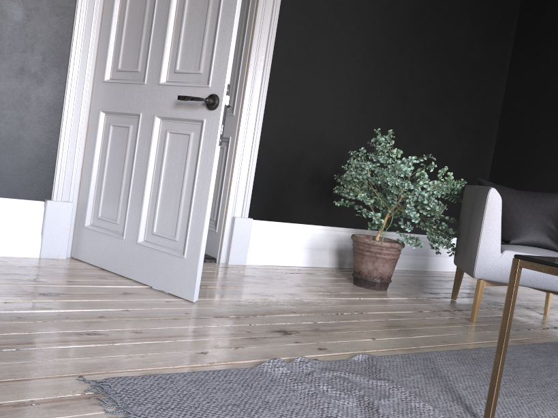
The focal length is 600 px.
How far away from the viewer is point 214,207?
445 centimetres

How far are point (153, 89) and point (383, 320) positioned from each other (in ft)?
5.72

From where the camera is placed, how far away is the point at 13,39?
325 centimetres

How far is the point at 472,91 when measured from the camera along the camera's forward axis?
5.66 m

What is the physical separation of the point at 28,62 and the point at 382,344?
241 cm

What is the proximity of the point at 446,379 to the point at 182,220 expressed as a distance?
57.6 inches

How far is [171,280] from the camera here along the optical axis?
306 centimetres

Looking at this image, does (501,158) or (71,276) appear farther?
(501,158)

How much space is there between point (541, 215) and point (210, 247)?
222 cm

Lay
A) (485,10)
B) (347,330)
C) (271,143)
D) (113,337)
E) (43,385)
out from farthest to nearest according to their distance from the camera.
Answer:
(485,10), (271,143), (347,330), (113,337), (43,385)

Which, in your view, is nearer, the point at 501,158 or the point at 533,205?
the point at 533,205

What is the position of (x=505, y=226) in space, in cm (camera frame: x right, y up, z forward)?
(142, -11, 381)

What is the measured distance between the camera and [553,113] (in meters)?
5.54

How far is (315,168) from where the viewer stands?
4.66 meters

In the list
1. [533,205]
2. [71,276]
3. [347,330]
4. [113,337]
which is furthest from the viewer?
[533,205]

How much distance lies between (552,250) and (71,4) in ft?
10.5

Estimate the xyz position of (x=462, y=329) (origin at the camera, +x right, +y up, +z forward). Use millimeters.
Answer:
(1006, -662, 3332)

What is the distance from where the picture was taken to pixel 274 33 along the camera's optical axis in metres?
4.22

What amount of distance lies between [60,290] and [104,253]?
607mm

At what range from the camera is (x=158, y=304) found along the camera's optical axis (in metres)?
2.83

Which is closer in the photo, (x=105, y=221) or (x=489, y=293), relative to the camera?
(x=105, y=221)

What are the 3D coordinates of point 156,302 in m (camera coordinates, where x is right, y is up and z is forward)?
(-0.59, -0.45, 2.86)

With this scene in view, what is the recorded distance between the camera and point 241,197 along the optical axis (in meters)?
4.28
